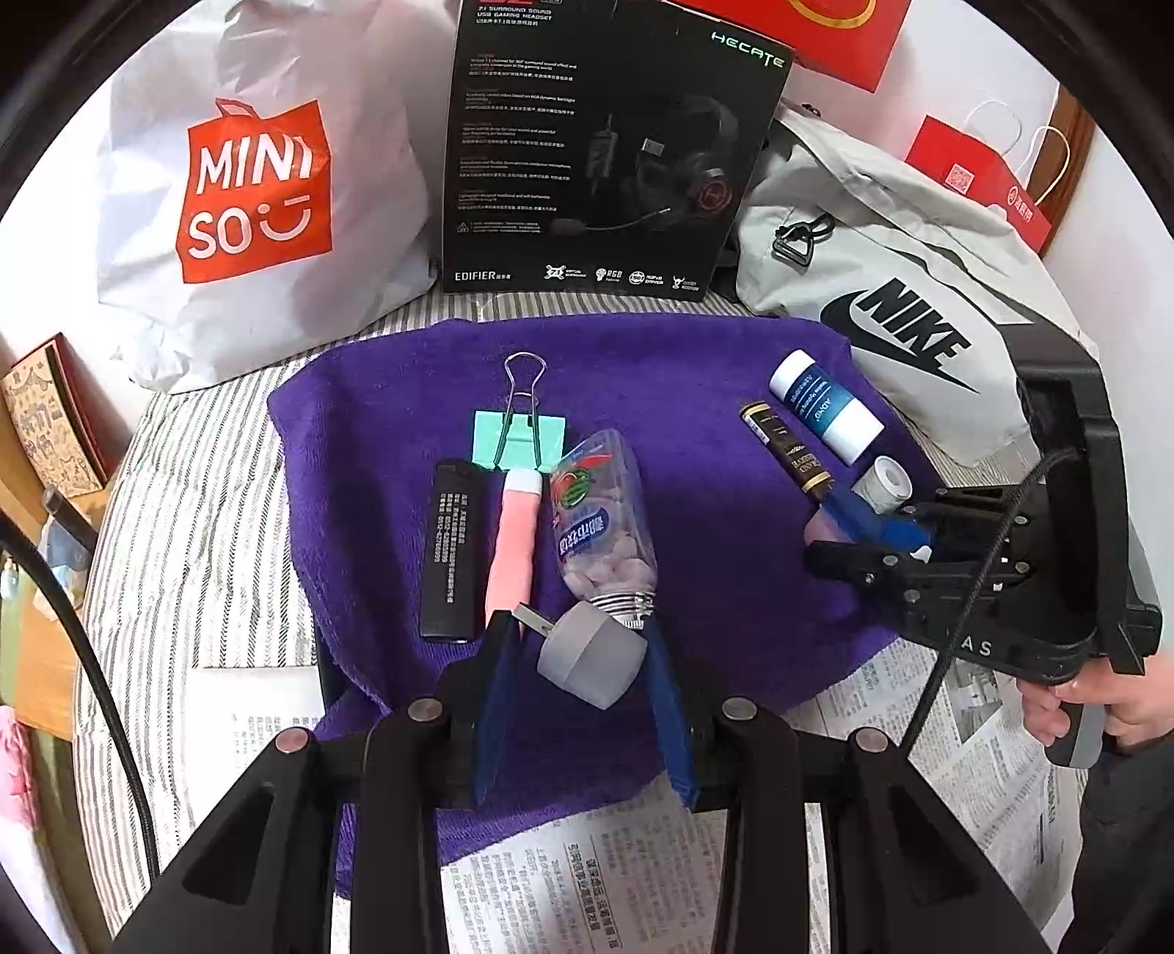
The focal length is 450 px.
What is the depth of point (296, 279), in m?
0.175
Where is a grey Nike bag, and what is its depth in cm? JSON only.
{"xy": [902, 323], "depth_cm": 25.4}
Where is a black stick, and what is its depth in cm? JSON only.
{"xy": [447, 547], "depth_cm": 16.8}
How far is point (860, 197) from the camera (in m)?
0.216
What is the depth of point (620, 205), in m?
0.252
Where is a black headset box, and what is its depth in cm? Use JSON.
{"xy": [602, 139], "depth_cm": 20.8}
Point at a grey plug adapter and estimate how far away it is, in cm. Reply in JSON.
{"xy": [591, 652], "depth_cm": 9.9}
